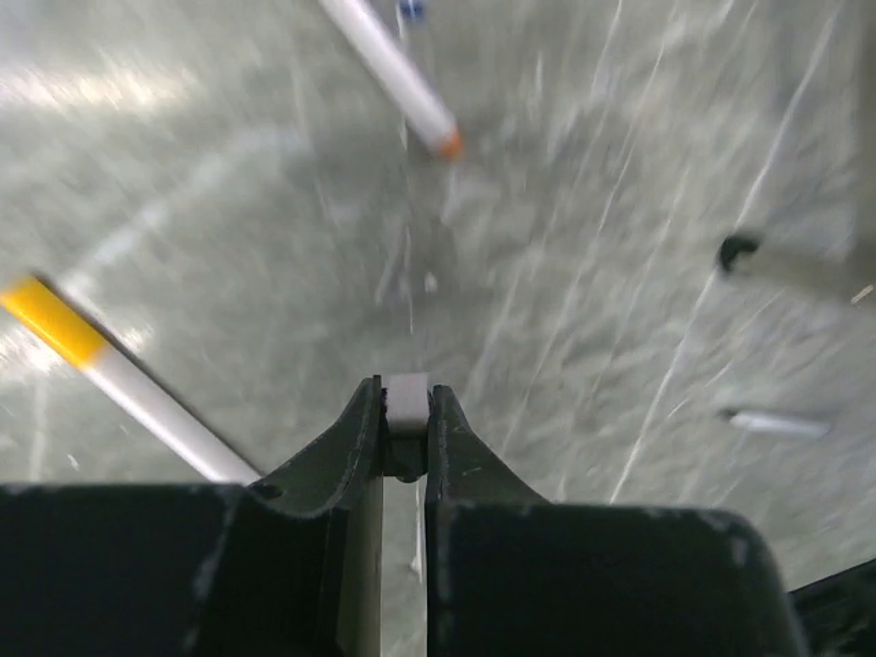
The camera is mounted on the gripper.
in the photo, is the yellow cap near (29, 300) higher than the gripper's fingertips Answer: Yes.
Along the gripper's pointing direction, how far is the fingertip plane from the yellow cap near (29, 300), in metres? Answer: Still 0.026 m.
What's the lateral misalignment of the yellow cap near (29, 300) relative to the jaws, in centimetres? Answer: My estimate is 11.7 cm to the left.
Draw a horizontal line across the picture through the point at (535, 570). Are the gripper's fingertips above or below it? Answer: In the picture, the gripper's fingertips are above the point at (535, 570).
